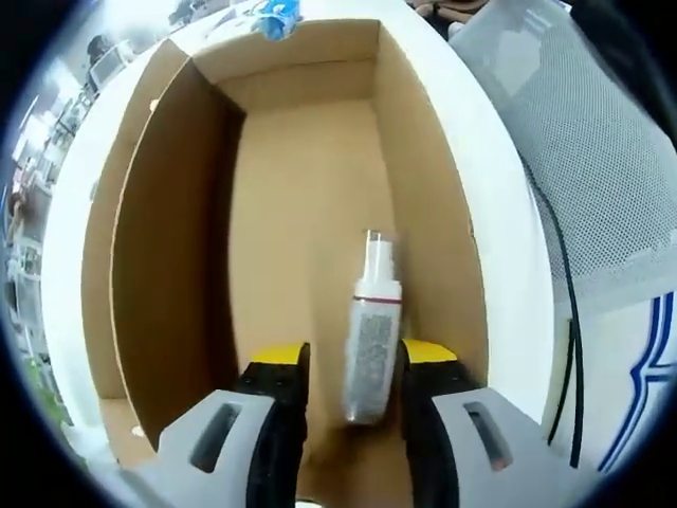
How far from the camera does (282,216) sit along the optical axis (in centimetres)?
15.9

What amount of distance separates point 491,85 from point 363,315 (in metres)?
0.333

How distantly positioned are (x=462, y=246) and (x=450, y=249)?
1.1 cm

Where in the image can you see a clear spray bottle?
(370, 329)

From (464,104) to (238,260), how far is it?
0.916ft

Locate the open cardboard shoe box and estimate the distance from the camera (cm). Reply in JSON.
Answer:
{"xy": [307, 180], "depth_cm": 16.5}

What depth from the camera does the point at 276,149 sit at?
0.561 feet

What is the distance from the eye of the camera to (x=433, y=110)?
78 millimetres

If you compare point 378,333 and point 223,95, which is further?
point 223,95

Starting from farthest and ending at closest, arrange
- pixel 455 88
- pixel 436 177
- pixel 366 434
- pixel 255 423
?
pixel 455 88, pixel 366 434, pixel 436 177, pixel 255 423

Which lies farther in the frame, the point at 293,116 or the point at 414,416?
the point at 293,116

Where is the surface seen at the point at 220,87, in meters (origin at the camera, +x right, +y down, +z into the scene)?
(-0.109, -0.136, 0.133)

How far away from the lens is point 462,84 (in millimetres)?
202

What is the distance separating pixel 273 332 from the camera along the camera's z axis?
141 mm

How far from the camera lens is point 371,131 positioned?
0.176m

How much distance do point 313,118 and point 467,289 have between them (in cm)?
18.4

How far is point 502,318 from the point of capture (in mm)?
146

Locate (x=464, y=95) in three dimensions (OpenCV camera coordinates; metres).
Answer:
(0.142, -0.179, 0.196)

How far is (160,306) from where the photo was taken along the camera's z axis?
88 millimetres
